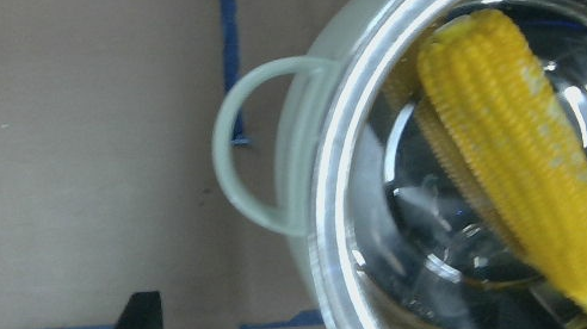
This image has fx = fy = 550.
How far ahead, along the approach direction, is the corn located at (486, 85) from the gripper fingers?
0.118 metres
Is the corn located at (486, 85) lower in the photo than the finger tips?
no
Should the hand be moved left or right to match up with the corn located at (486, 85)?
right
